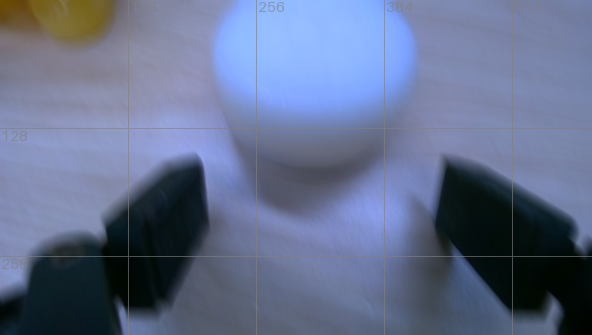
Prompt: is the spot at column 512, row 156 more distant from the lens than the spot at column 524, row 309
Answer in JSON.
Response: {"result": true}

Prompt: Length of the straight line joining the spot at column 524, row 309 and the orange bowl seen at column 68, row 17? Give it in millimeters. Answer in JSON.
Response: {"result_mm": 190}

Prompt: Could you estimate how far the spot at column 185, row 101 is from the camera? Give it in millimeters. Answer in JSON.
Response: {"result_mm": 126}

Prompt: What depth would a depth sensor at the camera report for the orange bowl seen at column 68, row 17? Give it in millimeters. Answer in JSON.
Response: {"result_mm": 133}

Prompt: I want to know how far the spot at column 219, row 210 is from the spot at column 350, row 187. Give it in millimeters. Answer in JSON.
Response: {"result_mm": 47}

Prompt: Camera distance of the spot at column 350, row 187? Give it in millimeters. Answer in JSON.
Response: {"result_mm": 108}

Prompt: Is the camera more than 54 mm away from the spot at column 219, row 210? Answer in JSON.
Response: {"result": true}

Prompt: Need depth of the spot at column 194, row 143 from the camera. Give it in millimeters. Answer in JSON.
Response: {"result_mm": 116}

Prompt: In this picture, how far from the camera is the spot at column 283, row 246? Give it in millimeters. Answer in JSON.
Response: {"result_mm": 98}

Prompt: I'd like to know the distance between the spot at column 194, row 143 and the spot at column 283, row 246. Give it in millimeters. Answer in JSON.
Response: {"result_mm": 52}

